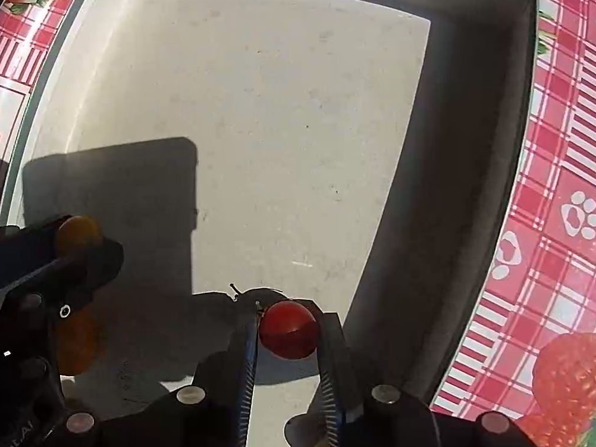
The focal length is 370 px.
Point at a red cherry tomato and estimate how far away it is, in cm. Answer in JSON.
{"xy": [288, 328], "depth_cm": 11.7}
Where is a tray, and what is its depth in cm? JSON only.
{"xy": [526, 77], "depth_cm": 8.8}
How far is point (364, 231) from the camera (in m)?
0.131
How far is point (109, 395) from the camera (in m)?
0.165
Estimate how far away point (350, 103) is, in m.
0.134
